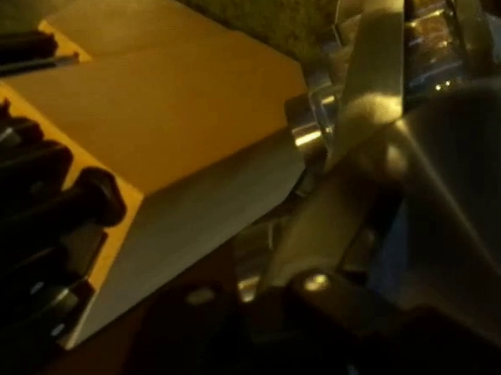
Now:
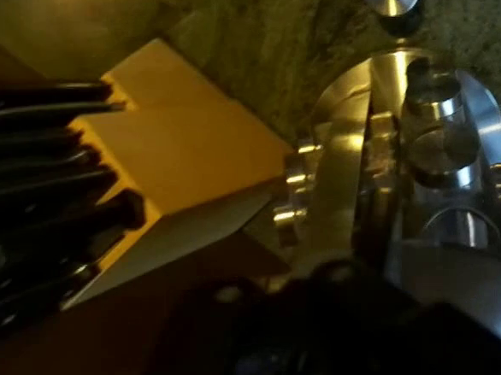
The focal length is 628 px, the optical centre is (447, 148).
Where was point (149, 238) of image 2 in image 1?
[143, 230]
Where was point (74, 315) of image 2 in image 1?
[90, 347]
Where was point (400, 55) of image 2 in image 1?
out of view
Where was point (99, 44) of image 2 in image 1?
[52, 0]
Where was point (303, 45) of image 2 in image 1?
out of view
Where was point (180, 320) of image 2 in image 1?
on the gripper
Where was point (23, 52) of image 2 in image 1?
out of view
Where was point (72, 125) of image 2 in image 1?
out of view
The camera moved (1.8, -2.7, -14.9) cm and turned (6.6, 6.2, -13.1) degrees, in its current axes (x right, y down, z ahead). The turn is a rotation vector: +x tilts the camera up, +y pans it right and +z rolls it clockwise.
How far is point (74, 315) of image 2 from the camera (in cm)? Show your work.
In image 1: (90, 347)
Lens distortion: small
With the camera's turn undone = (90, 347) rotated by (-6.6, -6.2, 13.1) degrees = (-73, 342)
Disparity in x = -73 - 74 = -147 px
Pixels from centre = -73 - 447 = -520 px
Depth = (focal length × move right - pixels from centre × move ahead) / disparity = (628 × 1.8 - (-520) × (-14.9)) / (-147) = (1130.4 - 7748) / (-147) = -6617.6 / (-147) = 45.0 cm
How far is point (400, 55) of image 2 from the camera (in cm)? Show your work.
In image 1: out of view, so can't triangulate
Estimated depth ≈ 57.3 cm
